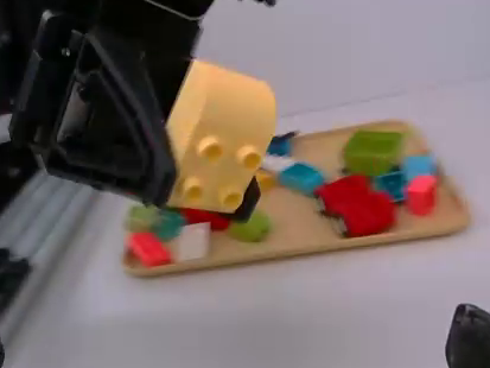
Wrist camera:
In this image, the depth of the yellow block at (x=226, y=114) is roughly 15.6cm.
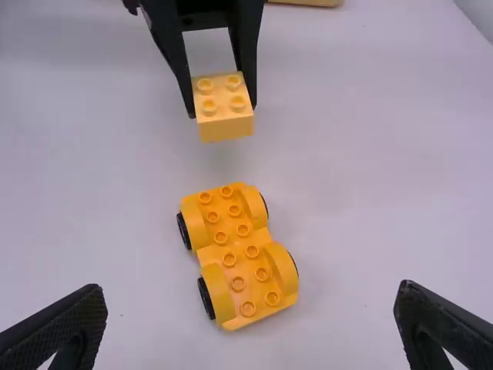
In this image, the depth of the block at (x=223, y=108) is roughly 17.3cm.
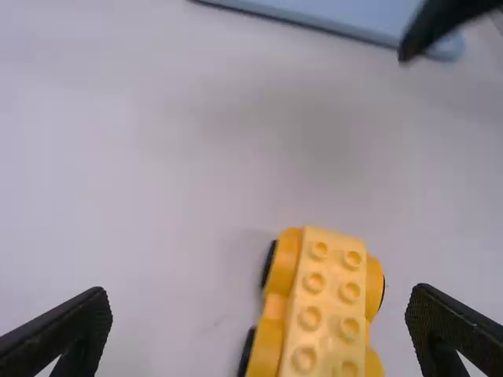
In this image, the depth of the car at (x=329, y=307) is roughly 13.1cm.
